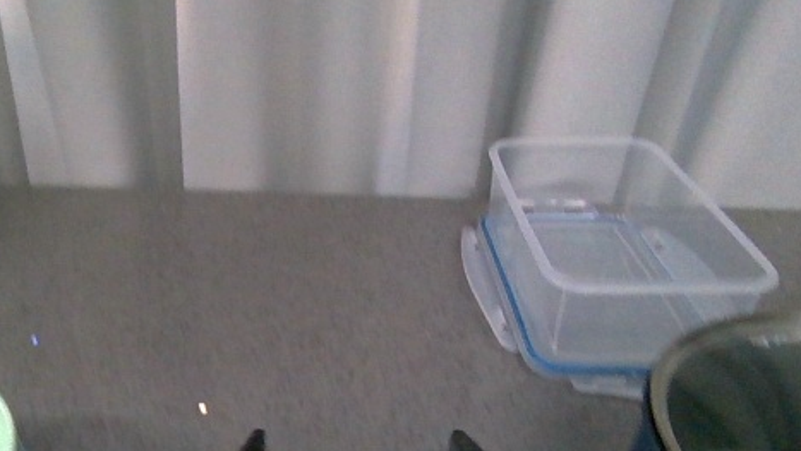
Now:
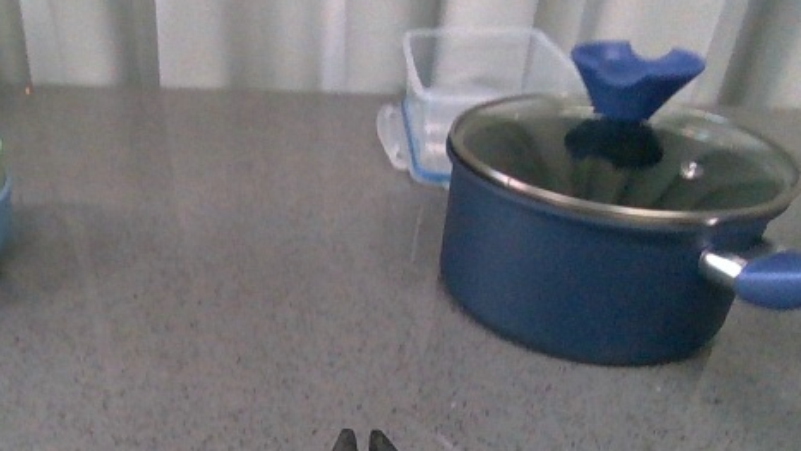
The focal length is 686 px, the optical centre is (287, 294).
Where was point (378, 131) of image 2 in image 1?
[466, 273]
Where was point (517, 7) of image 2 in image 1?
[617, 107]
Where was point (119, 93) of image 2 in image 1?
[135, 200]
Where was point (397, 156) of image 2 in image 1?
[502, 328]
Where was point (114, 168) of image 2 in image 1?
[146, 347]
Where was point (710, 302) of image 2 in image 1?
out of view
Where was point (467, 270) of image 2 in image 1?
out of view
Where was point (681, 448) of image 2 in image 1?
out of view
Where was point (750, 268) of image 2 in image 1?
out of view
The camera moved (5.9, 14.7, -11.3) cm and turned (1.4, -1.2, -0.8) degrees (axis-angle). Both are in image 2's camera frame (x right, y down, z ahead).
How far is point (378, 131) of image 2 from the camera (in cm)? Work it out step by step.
Same point in image 1: (466, 273)
Lens distortion: small
Without the rotation = (466, 273) rotated by (-1.4, 1.2, 0.8) degrees = (482, 292)
Shift in y = 292 - 131 = 161 px
Pixels from centre = 292 - 294 = -2 px
Depth = (focal length * move down - pixels from centre * move ahead) / shift = (686 * 14.7 - (-2) * (-11.3)) / 161 = (10084.2 - 22.6) / 161 = 10061.6 / 161 = 62.5 cm
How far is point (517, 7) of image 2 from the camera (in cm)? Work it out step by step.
Same point in image 1: (617, 107)
Lens distortion: small
Without the rotation = (617, 107) rotated by (-1.4, 1.2, 0.8) degrees = (635, 128)
Shift in y = 128 - 7 = 121 px
Pixels from centre = 128 - 294 = -166 px
Depth = (focal length * move down - pixels from centre * move ahead) / shift = (686 * 14.7 - (-166) * (-11.3)) / 121 = (10084.2 - 1875.8) / 121 = 8208.4 / 121 = 67.8 cm
